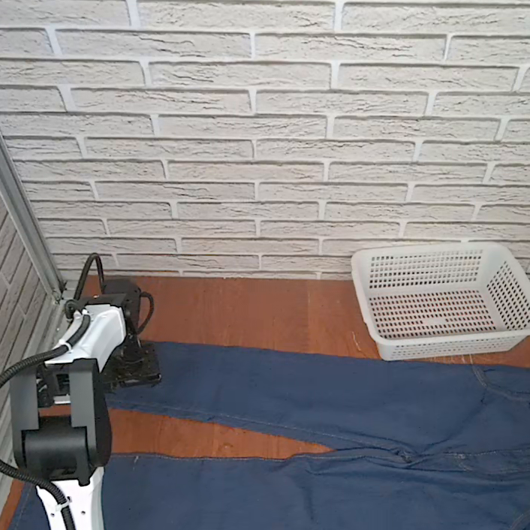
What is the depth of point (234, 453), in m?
0.978
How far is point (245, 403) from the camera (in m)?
1.035
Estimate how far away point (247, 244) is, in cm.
119.9
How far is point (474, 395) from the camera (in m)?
1.058
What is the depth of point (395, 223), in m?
1.167
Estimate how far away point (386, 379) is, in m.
1.096
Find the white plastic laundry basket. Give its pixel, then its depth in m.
(470, 299), 1.229 m
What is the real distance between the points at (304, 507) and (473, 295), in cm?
63.8
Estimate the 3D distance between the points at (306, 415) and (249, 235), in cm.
42.2
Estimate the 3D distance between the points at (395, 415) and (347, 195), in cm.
45.5
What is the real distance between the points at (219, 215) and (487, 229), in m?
0.578
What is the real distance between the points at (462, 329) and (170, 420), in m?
0.639
